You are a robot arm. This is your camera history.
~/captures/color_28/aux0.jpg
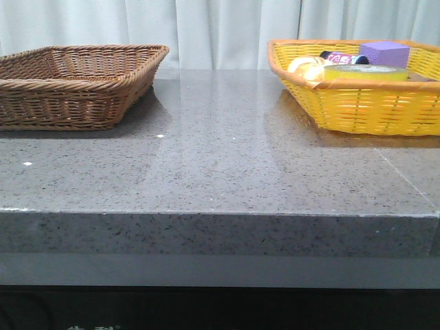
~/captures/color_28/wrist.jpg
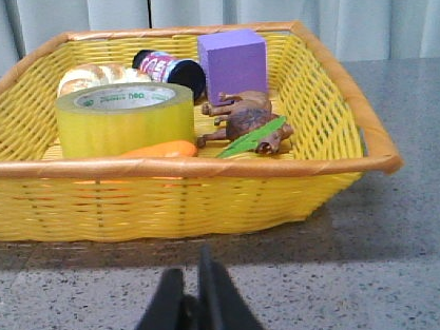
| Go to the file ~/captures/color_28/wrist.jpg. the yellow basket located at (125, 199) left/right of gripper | Left. |
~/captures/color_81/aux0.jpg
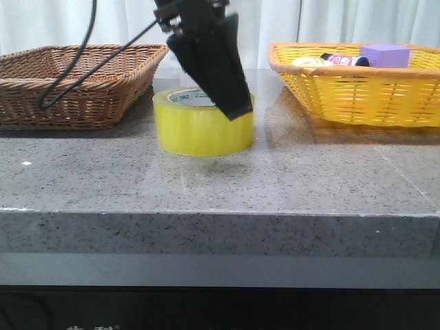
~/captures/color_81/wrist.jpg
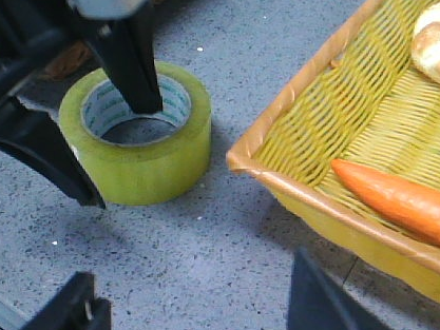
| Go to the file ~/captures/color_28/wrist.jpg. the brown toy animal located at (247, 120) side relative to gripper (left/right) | Right. |
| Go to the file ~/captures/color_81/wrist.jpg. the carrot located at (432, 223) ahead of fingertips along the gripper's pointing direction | 18.4 cm. |
